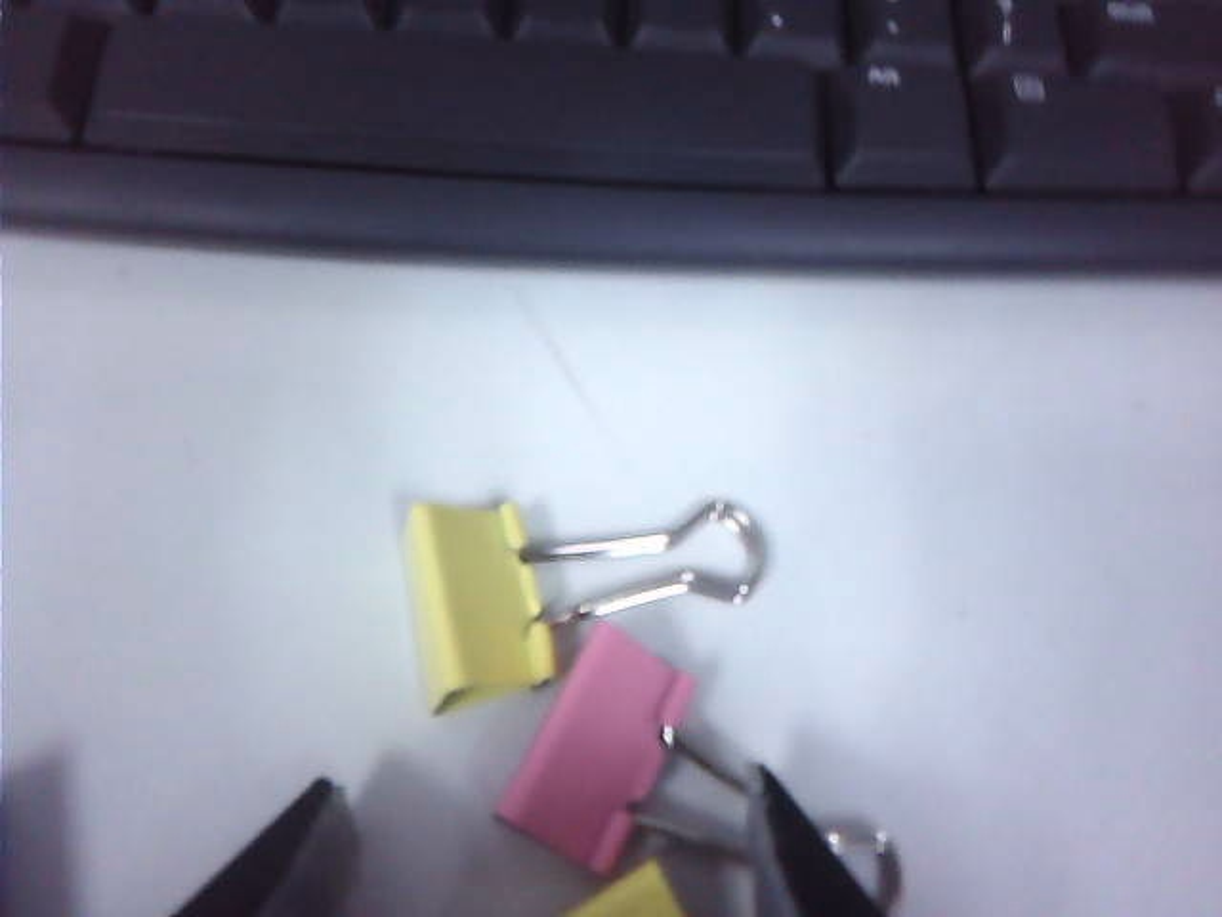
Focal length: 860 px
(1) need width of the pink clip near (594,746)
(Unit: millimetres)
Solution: 13 millimetres
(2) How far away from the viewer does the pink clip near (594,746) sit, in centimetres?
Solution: 8.9 centimetres
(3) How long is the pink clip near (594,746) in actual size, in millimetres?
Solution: 21 millimetres
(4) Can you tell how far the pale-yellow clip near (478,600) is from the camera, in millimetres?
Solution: 95 millimetres
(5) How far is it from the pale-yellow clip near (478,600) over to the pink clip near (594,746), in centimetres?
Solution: 2.0 centimetres
